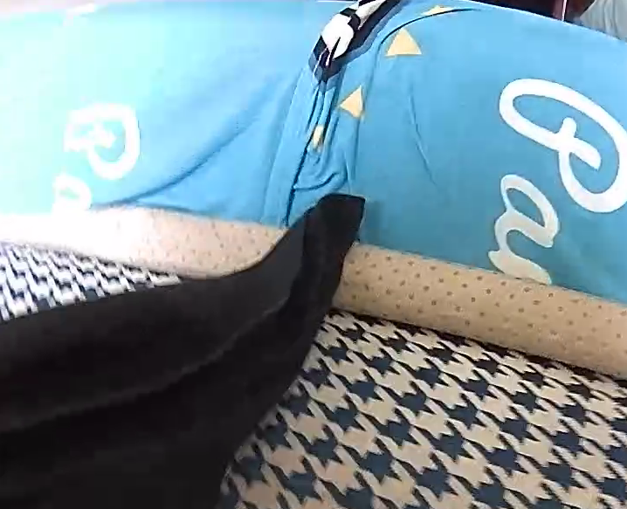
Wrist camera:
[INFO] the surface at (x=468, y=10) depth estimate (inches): 15.0
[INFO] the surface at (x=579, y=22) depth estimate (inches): 46.2
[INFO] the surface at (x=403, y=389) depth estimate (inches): 12.0
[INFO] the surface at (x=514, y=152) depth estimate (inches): 13.7
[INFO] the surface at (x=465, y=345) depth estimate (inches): 13.6
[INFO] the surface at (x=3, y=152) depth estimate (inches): 19.6
